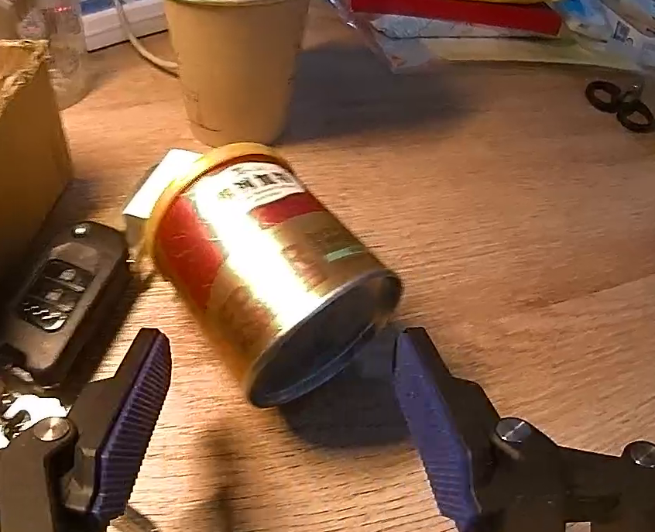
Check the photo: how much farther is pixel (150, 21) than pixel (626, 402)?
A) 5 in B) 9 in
A
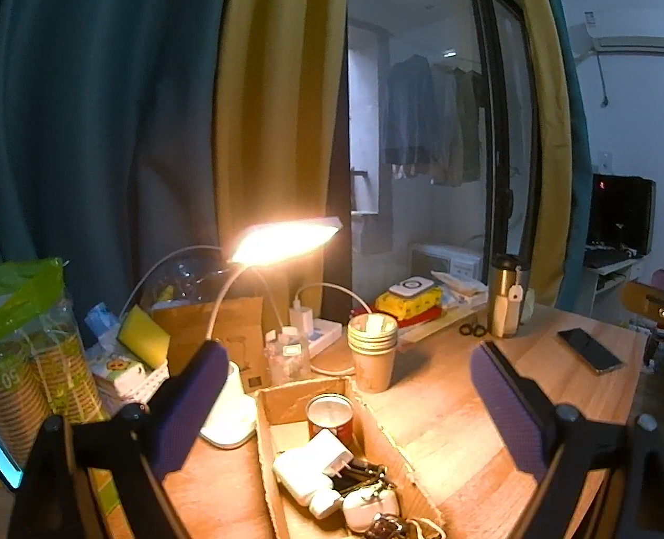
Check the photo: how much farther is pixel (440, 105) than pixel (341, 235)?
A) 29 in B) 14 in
A
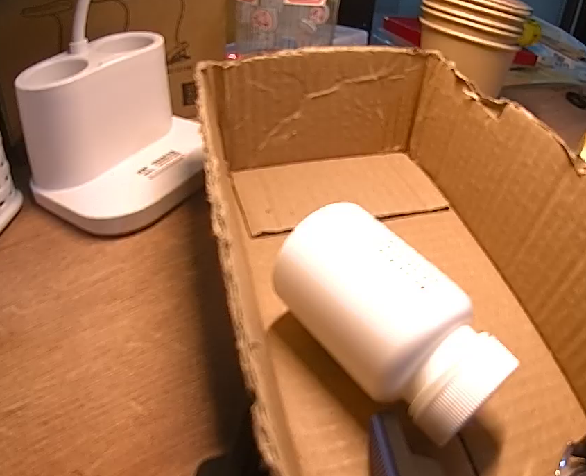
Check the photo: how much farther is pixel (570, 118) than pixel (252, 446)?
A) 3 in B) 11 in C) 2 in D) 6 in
B
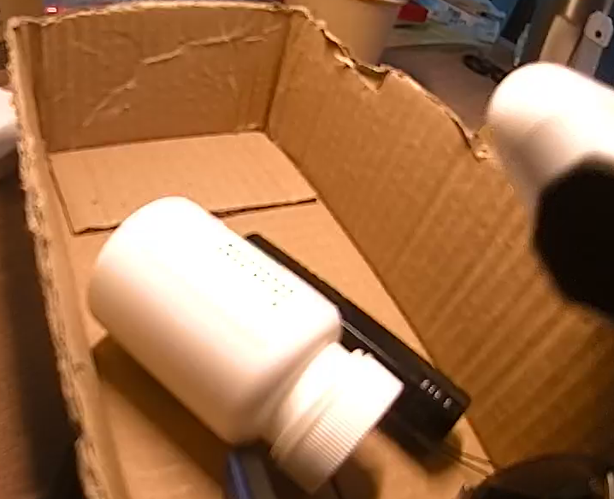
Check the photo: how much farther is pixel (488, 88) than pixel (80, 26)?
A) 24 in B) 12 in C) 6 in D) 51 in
B
